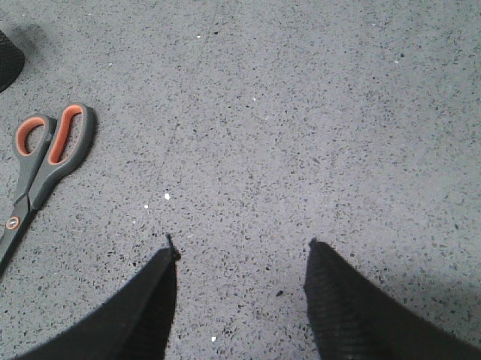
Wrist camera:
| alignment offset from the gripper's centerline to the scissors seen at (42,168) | left 167 millimeters, then down 36 millimeters |
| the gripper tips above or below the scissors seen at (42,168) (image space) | below |
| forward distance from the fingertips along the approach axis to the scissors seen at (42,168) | 198 millimeters |
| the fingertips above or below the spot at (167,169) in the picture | below |
